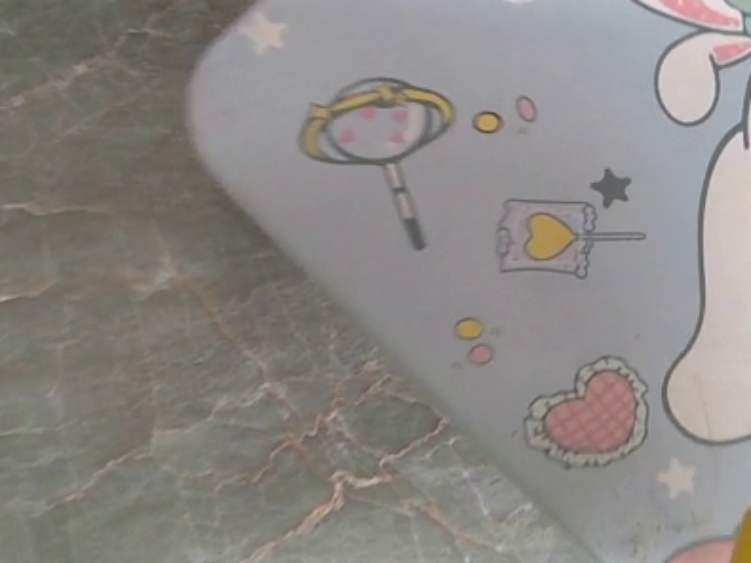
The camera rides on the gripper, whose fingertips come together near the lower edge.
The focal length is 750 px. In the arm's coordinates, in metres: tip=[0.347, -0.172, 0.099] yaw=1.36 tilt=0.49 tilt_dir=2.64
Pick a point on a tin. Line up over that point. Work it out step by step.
Tin: pixel (607, 185)
Spot straight below the gripper: (308, 411)
Gap right in the picture ≈ 0.040 m
Gap up in the picture ≈ 0.046 m
Picture right, in the arm's axes = (cos(yaw), sin(yaw)) = (cos(1.36), sin(1.36)) = (0.209, 0.978)
Picture up, in the arm's axes = (-sin(yaw), cos(yaw)) = (-0.978, 0.209)
Move = gap right × picture right + gap up × picture up = 0.040 × (0.209, 0.978) + 0.046 × (-0.978, 0.209) = (-0.037, 0.049) m
Goal = tip + move = (0.347, -0.172) + (-0.037, 0.049) = (0.310, -0.123) m
Distance to move = √((-0.037)² + 0.049²) = 0.061 m
Lined up before the move (within 0.02 m)? 0.061 ≥ 0.02, so no
